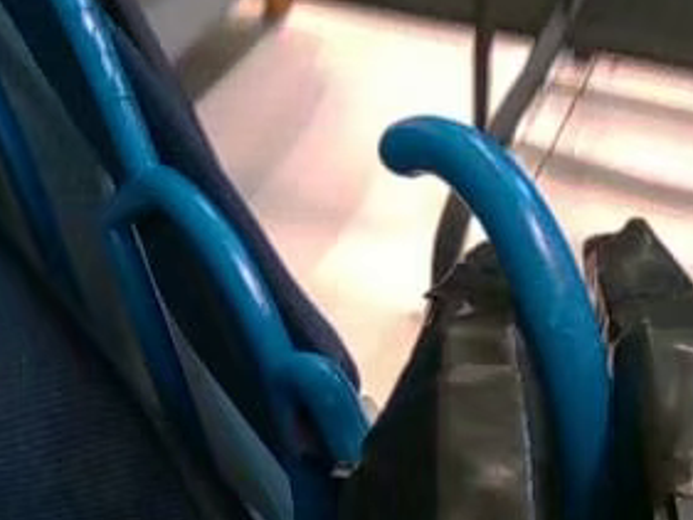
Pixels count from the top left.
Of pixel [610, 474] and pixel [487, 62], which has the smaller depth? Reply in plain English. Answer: Between pixel [610, 474] and pixel [487, 62], the one closer to the camera is pixel [610, 474].
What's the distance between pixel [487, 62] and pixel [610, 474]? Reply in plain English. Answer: The estimated distance from pixel [610, 474] to pixel [487, 62] is 83.9 centimeters.
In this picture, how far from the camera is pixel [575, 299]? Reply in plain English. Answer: The camera is separated from pixel [575, 299] by 7.5 centimeters.
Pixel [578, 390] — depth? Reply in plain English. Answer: The distance from the camera to pixel [578, 390] is 7.3 centimeters.
